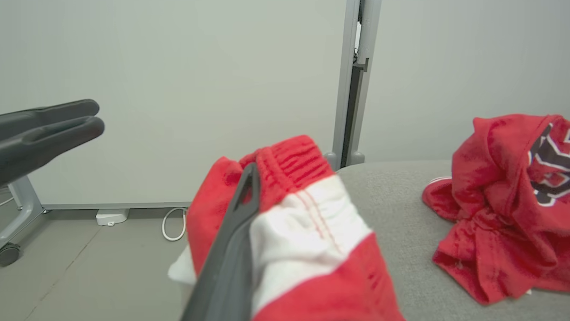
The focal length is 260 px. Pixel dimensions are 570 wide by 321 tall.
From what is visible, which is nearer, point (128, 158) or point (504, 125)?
point (504, 125)

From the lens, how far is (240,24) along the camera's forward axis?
60.2cm

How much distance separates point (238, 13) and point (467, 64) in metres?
0.587

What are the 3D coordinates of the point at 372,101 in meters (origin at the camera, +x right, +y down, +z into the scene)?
(0.232, -0.159, 0.717)

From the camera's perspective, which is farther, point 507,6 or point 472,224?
point 507,6

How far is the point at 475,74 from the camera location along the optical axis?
69.6 centimetres

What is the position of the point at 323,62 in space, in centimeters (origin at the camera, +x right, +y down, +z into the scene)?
(9.5, -24.6, 65.9)

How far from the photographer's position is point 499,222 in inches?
10.16

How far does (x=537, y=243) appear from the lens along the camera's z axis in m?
0.224

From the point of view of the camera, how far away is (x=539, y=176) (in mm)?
242

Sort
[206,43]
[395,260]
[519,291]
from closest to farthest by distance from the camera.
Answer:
[519,291] < [395,260] < [206,43]

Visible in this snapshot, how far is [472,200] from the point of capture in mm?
282

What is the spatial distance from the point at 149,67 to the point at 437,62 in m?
0.726

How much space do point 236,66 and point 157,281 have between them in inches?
23.25

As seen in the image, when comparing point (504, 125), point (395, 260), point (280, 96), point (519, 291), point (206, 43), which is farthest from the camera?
point (280, 96)

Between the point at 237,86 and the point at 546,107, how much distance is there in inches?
33.98

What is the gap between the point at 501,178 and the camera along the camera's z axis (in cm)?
26.1

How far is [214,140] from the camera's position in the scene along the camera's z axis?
28.83 inches

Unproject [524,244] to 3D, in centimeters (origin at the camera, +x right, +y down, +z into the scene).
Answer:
(21.9, 7.6, 24.5)

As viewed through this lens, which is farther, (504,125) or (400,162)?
(400,162)

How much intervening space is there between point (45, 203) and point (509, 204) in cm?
113.8

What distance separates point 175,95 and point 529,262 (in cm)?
71.2

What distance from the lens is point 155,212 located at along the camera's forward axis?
0.890m
